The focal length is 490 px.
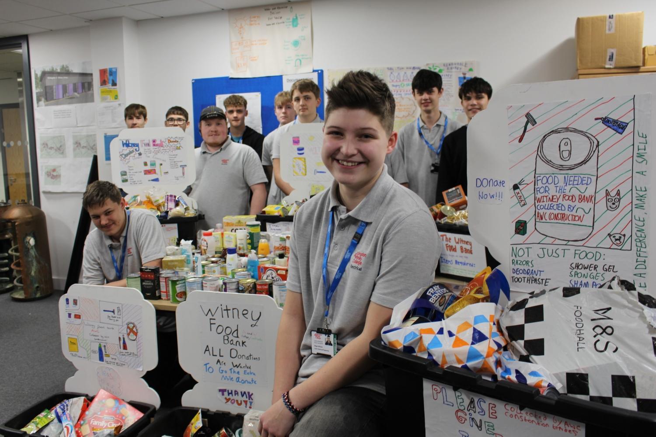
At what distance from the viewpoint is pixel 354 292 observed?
1359 mm

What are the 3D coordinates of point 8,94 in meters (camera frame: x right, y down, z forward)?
(-3.76, -1.46, 5.80)

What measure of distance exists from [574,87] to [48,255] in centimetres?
556

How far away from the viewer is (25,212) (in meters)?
5.06

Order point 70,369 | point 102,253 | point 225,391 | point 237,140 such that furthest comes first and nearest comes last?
1. point 237,140
2. point 70,369
3. point 102,253
4. point 225,391

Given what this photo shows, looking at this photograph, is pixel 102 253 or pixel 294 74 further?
pixel 294 74

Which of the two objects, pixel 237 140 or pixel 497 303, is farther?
pixel 237 140

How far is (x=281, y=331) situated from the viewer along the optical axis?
154cm

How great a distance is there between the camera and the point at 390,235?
134cm

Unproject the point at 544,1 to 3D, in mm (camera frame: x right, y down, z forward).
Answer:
(1738, -1738, 3953)

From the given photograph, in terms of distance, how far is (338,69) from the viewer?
4.60 metres

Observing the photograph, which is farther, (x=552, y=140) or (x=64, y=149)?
(x=64, y=149)

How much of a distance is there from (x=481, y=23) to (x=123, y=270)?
3417 mm

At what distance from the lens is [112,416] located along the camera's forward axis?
6.90 ft

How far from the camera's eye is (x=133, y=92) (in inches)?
203

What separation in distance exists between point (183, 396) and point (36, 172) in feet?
15.0

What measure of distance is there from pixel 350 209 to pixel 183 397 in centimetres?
125

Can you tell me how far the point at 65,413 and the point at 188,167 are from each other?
69.5 inches

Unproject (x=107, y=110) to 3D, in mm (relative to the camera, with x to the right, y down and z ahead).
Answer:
(-2281, -1121, 5105)

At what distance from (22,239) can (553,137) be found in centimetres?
537

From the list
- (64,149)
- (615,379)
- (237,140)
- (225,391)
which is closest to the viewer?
(615,379)

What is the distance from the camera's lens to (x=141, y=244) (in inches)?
106

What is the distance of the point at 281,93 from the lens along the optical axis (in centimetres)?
423
